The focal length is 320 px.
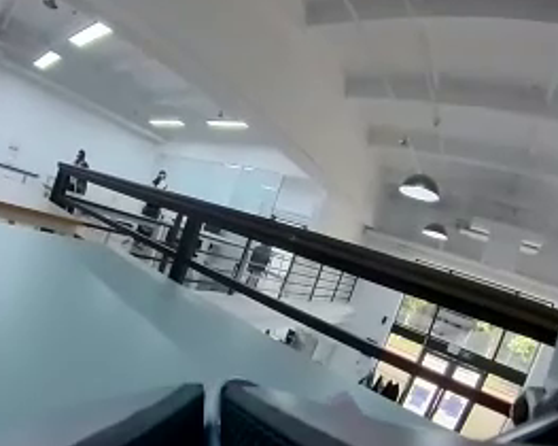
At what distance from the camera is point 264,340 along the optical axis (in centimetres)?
67.6

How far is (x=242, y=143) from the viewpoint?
6086 millimetres

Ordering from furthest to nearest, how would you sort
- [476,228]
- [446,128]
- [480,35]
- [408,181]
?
[476,228] → [446,128] → [408,181] → [480,35]

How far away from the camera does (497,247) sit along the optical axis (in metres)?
5.93

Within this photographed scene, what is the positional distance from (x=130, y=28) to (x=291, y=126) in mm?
2489

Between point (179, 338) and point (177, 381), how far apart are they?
0.14 meters

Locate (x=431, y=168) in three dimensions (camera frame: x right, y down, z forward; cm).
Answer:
(288.8, -101.3, 594.5)

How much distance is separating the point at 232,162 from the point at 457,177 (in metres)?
4.31

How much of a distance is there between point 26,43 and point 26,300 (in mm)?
7094

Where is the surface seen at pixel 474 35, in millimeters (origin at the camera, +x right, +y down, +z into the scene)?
(2284, -2101, 3226)

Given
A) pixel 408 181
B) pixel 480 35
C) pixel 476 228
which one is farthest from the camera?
pixel 476 228

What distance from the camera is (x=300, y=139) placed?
14.693 feet

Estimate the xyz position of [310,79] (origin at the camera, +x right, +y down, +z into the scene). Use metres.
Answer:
(0.483, -1.980, 4.319)

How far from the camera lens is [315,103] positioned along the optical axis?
14.950 feet

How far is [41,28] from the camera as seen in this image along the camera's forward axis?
4398 millimetres

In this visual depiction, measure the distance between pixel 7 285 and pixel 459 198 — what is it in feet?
22.95

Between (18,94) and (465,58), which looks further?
(18,94)

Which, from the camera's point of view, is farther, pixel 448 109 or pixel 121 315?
pixel 448 109

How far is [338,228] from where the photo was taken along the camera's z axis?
598.8 cm

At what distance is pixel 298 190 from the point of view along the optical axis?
19.595 feet

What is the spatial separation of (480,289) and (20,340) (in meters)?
0.86

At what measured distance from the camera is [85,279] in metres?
0.59
